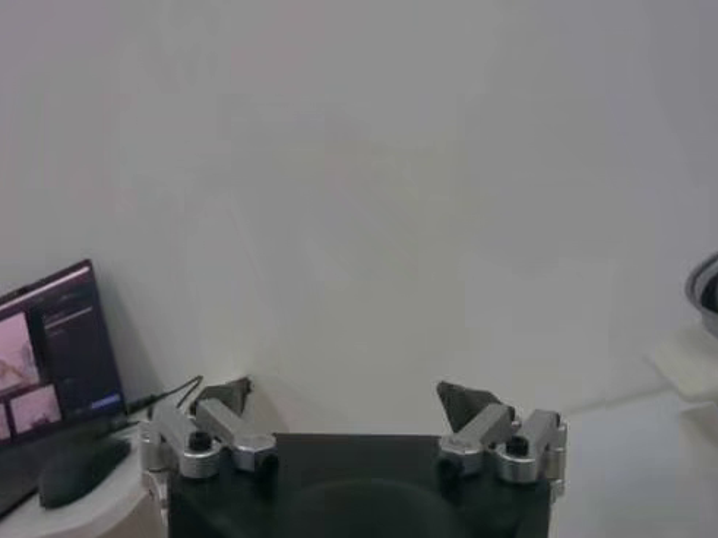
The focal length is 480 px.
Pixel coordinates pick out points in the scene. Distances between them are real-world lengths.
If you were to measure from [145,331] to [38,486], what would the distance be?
0.272 m

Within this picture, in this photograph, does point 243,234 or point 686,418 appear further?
point 243,234

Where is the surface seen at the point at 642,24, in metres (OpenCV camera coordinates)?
(0.336, -0.291, 0.591)

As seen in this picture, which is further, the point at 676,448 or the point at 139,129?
the point at 139,129

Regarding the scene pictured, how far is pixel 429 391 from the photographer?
691 mm

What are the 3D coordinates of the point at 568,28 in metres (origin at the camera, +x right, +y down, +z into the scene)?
(0.255, -0.294, 0.604)

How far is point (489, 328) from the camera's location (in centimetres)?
66.7

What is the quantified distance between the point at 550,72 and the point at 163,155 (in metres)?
0.546

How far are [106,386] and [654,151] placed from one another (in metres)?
0.826

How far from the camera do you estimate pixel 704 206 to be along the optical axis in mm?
608

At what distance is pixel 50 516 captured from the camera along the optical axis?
44.3cm

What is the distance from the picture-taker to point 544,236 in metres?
0.640

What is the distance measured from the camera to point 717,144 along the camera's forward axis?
0.596m

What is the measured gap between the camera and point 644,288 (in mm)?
631

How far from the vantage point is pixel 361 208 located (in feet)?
2.200

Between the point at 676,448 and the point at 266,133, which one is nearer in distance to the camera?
the point at 676,448

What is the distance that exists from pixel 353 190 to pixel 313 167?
65 millimetres

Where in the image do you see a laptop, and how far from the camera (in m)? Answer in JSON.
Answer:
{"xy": [32, 358], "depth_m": 0.751}
